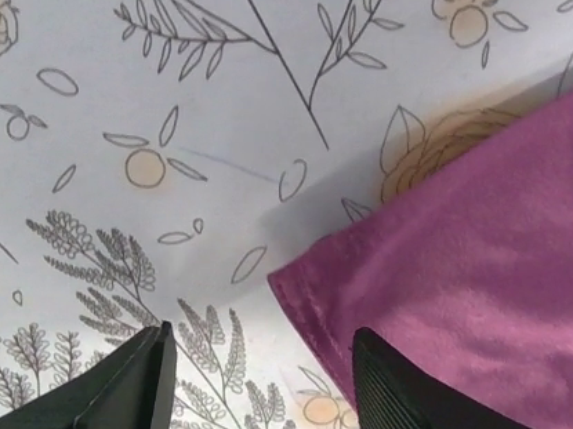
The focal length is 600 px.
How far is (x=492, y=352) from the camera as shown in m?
0.169

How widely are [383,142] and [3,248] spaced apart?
0.093 m

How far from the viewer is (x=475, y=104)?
0.136m

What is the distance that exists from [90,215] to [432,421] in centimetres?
9.2

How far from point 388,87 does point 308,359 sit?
77mm

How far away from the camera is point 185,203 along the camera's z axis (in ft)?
0.458

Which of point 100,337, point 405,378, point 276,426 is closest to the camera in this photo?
point 405,378

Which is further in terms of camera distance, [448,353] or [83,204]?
[448,353]

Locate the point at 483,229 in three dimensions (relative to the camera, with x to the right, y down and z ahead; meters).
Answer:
(0.049, 0.004, 0.150)

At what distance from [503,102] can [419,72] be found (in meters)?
0.021

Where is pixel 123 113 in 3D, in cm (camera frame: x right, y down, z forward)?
(-3.5, -2.2, 12.9)

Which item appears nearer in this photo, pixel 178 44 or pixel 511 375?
pixel 178 44

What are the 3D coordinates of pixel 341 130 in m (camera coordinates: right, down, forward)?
(0.012, -0.019, 0.135)

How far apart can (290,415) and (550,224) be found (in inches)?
3.53

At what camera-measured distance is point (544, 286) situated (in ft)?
0.524

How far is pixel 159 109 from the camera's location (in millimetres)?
129

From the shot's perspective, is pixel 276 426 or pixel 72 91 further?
pixel 276 426

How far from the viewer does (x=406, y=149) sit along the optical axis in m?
0.139

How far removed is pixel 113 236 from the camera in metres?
0.142

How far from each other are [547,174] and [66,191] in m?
0.113

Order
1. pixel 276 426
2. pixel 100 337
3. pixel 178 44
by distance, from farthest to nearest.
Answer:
pixel 276 426 → pixel 100 337 → pixel 178 44

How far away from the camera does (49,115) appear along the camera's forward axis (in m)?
0.127

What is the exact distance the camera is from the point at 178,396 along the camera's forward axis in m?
0.165
